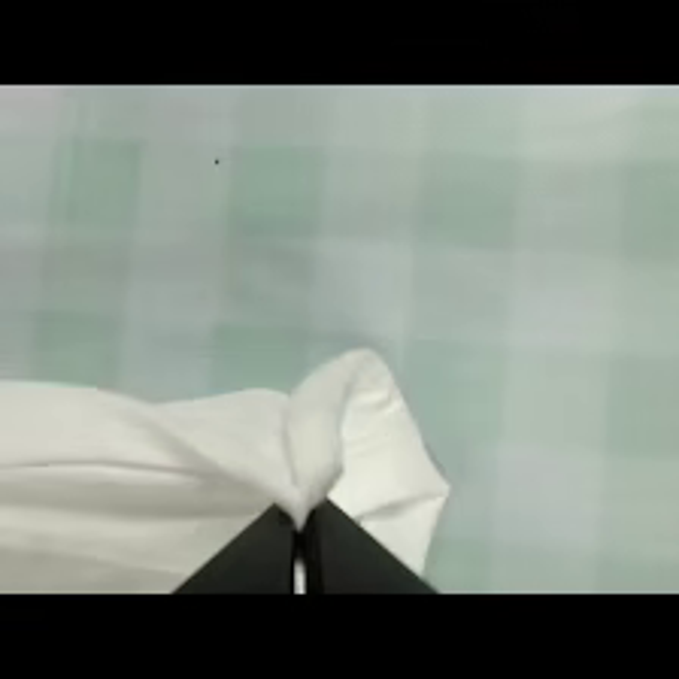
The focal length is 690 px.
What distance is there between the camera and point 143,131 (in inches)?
11.72

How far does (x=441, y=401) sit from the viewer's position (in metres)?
0.272

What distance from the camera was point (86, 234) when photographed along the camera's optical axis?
0.971 ft

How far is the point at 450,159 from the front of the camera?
28.1 cm

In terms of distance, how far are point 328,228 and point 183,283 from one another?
64 mm

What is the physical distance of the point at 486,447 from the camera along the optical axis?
268mm

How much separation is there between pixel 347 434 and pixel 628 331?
0.375ft

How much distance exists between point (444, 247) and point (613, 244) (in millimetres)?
64

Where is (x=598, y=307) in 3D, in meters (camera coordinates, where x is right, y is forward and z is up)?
(0.117, 0.268, 0.027)

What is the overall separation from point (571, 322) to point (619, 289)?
22mm

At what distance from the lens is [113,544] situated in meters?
0.280

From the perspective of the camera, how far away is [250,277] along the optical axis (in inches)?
11.26

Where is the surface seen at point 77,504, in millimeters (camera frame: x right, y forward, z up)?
(-87, 280, -51)

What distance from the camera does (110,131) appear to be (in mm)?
299

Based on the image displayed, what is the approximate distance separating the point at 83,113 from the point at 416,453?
0.202m

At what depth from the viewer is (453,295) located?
0.276 metres

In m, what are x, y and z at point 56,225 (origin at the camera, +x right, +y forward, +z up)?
(-0.102, 0.298, 0.065)

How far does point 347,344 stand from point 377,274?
3.1 centimetres
